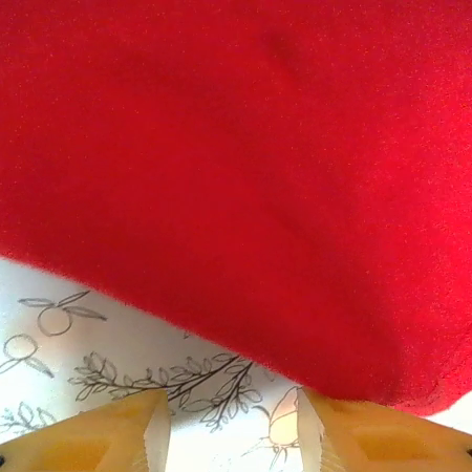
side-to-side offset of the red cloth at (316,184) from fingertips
right: 19 millimeters
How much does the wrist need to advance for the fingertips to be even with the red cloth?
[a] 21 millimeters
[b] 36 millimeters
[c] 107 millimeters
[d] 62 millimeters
[a] 21 millimeters
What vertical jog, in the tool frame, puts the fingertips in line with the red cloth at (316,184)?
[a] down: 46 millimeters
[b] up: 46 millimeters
[b] up: 46 millimeters
